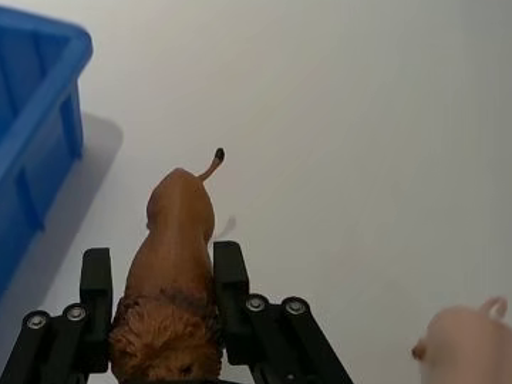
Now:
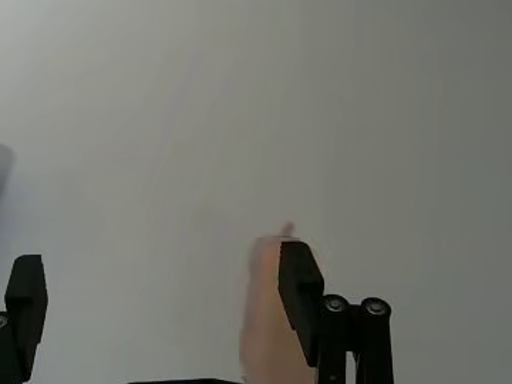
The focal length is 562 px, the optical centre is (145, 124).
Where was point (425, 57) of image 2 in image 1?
out of view
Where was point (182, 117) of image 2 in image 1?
[328, 132]
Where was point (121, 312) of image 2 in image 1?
hidden
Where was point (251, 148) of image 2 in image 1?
[412, 187]
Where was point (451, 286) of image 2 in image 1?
out of view
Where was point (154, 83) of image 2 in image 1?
[294, 86]
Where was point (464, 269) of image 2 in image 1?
out of view
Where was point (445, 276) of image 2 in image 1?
out of view
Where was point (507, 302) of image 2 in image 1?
out of view
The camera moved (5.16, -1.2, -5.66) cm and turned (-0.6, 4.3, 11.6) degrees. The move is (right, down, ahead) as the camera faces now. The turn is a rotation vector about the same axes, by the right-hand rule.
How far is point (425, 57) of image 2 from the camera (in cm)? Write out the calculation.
Same point in image 1: out of view, so can't triangulate
Estimated depth ≈ 38.2 cm
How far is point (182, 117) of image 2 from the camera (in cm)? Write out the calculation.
Same point in image 1: (328, 132)
Lens distortion: small
With the camera's turn undone = (328, 132) rotated by (0.6, -4.3, -11.6) degrees = (280, 94)
Parallax in x = 280 - 182 = 98 px
Pixels from centre = 280 - 145 = 135 px
Depth = (focal length * move right - pixels from centre * move ahead) / parallax = (562 * 5.16 - 135 * (-5.66)) / 98 = (2899.92 - (-764.1)) / 98 = 3664.02 / 98 = 37.4 cm
